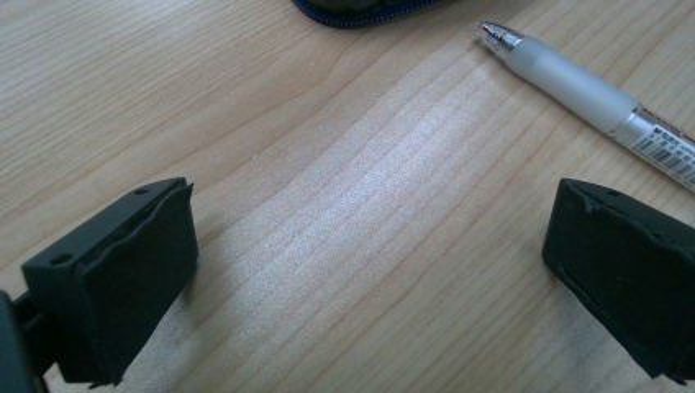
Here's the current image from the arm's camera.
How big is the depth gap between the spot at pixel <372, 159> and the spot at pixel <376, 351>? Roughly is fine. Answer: Roughly 2 centimeters farther from the camera.
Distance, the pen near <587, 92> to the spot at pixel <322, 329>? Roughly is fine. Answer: Roughly 11 centimeters in a straight line.
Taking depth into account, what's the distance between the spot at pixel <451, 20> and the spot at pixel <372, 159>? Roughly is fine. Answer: Just about 7 centimeters.
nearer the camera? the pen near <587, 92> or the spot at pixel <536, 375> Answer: I'd say the spot at pixel <536, 375>.
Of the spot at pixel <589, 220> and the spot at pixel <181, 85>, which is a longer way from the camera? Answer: It would be the spot at pixel <181, 85>.
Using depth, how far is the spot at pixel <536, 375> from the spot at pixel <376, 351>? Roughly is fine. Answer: ~4 centimeters
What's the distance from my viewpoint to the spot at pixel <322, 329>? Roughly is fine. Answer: Roughly 9 centimeters.
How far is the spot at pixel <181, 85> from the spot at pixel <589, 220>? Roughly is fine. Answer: About 12 centimeters, straight-line.
